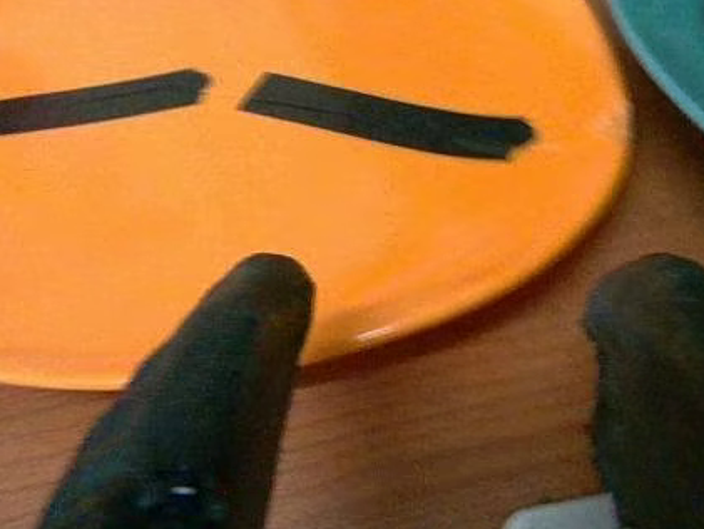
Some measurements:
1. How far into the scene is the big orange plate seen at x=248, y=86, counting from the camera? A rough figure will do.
19 centimetres
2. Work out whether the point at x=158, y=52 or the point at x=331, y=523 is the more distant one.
The point at x=158, y=52
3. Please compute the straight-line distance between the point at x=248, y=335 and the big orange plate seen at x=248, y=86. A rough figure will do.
13 centimetres
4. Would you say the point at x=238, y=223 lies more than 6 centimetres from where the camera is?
Yes
